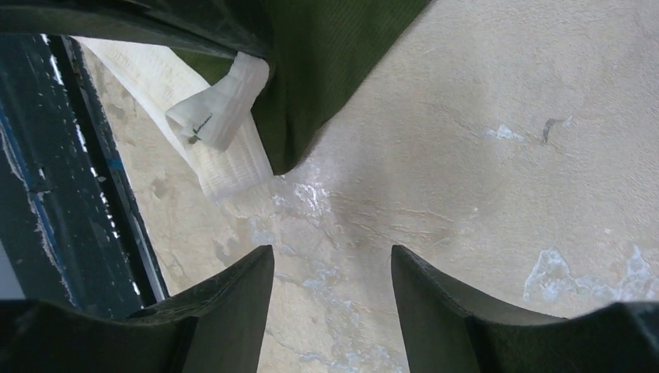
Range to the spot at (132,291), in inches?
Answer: Depth: 9.6 in.
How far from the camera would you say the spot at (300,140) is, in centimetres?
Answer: I'd estimate 18.8 cm.
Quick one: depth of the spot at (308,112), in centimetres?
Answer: Maybe 18.3 cm.
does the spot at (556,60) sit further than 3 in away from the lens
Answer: yes
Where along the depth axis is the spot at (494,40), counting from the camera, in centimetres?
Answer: Depth: 16.1 cm.
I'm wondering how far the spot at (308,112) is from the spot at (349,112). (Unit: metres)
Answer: approx 0.022 m
